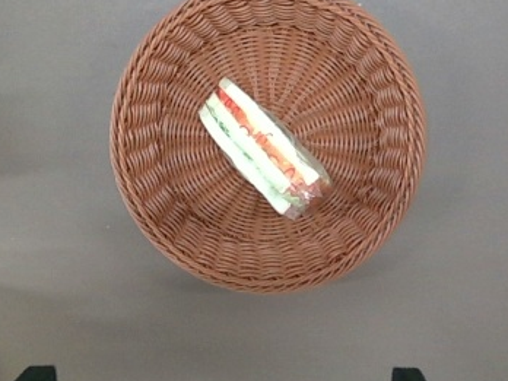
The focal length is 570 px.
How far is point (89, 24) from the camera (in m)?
0.56
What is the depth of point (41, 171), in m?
0.59
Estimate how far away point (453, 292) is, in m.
0.61
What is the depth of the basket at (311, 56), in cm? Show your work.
Physical size ≈ 29.1 cm
Edge pixels: (111, 135), (425, 135)
Size in the image = 425 - 111 = 314 px
Depth = focal length · physical size / size in the image = 570 · 29.1 / 314 = 52.8 cm
